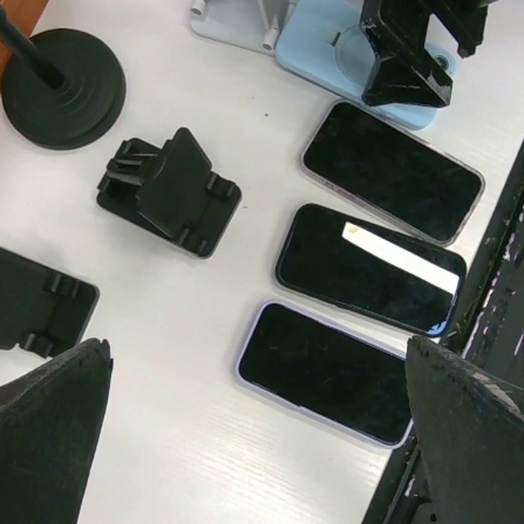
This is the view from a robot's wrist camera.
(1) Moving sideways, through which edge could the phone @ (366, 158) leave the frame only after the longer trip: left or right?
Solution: left
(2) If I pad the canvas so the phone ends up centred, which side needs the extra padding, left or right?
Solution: right
